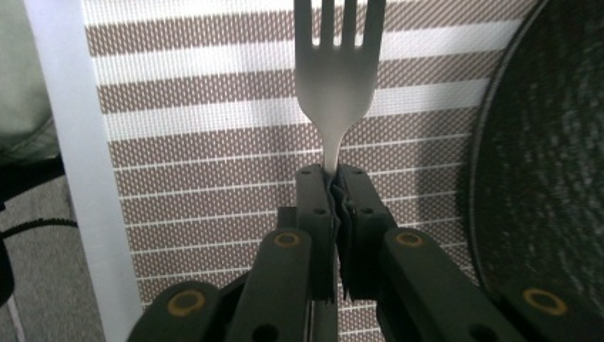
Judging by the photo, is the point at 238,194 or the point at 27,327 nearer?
the point at 238,194

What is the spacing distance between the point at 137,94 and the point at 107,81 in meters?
0.013

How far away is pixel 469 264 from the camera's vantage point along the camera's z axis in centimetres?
14.8

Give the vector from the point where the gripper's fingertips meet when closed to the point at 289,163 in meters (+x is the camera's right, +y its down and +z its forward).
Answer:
(-0.014, -0.010, 0.022)

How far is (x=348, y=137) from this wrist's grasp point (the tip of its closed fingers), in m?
0.032

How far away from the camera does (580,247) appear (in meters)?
0.138

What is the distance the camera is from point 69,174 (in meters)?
0.131

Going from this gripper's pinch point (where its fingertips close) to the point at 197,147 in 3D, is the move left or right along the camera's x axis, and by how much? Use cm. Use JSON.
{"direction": "left", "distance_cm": 5.3}

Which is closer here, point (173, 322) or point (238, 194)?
point (173, 322)

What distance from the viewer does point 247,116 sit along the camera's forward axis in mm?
130

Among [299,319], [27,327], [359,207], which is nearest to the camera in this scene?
[299,319]

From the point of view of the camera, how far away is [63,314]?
678mm

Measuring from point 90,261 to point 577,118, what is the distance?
0.716 ft

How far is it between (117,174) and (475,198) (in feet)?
0.482

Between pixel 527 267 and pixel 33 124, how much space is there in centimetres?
31.6

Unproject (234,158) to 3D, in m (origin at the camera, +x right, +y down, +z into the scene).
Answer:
(-0.029, -0.005, 0.133)

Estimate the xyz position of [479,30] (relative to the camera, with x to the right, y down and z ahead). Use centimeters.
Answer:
(7.5, -5.9, 12.9)

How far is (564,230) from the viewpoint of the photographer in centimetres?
13.6

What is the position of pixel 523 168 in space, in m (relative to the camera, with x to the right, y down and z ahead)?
(0.091, -0.001, 0.127)

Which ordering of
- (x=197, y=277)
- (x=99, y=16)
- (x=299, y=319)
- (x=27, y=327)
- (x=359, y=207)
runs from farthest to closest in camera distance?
(x=27, y=327)
(x=197, y=277)
(x=99, y=16)
(x=359, y=207)
(x=299, y=319)

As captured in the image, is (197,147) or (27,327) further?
(27,327)

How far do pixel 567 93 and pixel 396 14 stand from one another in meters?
0.075

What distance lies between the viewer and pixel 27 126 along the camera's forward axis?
0.224 meters

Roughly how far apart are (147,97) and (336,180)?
86mm

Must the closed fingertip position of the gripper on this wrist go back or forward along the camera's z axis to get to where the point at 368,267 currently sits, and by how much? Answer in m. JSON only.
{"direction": "back", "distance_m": 0.035}

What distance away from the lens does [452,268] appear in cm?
6.0

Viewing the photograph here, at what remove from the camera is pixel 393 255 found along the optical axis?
0.211 feet
